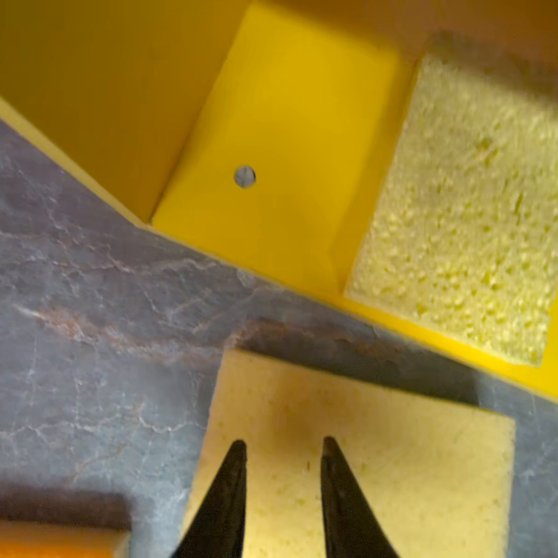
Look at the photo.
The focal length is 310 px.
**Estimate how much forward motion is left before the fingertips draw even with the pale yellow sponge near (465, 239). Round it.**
5 centimetres

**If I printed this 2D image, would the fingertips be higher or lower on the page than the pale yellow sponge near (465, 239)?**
lower

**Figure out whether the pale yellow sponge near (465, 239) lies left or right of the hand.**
right

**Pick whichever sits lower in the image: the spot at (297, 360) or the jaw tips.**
the jaw tips

